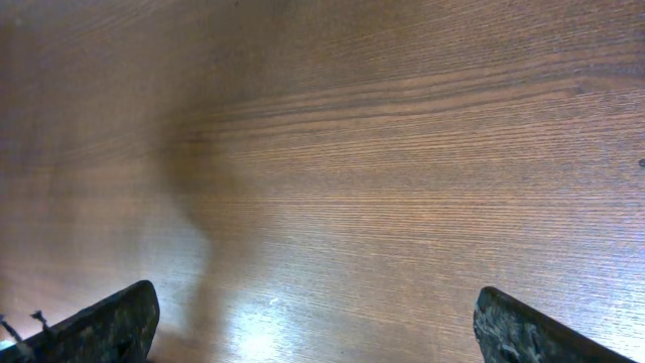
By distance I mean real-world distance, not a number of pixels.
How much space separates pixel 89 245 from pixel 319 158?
457mm

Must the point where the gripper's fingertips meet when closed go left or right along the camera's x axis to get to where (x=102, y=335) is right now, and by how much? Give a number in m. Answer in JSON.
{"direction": "left", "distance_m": 0.047}

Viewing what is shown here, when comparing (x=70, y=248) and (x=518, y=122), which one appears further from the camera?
(x=70, y=248)

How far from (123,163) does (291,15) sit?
1.061 feet

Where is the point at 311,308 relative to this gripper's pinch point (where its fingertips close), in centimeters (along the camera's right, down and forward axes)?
(-0.8, 9.4, 23.5)

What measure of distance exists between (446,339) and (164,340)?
0.39 meters

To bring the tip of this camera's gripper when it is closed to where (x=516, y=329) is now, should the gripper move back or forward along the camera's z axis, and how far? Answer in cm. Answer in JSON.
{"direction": "back", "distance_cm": 1.9}

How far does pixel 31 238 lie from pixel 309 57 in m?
0.69

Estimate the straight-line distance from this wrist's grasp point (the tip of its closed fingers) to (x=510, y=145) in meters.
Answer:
0.20

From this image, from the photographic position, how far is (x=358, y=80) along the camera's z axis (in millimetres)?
282

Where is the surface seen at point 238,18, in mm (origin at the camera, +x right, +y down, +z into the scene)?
(-84, -168, 337)

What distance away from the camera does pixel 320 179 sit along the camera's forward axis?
12.17 inches

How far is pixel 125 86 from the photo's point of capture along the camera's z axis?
0.44m

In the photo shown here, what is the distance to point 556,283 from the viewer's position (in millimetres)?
227

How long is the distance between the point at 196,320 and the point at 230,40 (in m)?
0.34

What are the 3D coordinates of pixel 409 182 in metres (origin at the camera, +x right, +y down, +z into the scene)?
(0.074, 0.001, 0.270)

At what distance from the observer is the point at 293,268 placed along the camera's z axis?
1.102 feet

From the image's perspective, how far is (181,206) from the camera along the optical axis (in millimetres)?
410

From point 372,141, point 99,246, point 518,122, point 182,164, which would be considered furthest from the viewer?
point 99,246

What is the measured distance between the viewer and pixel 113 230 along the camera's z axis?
0.49 metres

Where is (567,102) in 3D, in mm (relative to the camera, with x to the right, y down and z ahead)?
(164, -52, 214)

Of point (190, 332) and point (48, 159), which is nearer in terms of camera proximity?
point (190, 332)

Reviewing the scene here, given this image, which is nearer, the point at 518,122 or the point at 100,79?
the point at 518,122

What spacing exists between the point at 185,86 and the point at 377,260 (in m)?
0.29

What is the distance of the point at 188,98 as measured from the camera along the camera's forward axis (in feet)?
1.26

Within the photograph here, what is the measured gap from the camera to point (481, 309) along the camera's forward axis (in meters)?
0.09

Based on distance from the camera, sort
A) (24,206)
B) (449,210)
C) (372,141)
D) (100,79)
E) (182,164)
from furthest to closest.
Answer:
(24,206) > (100,79) > (182,164) > (372,141) > (449,210)
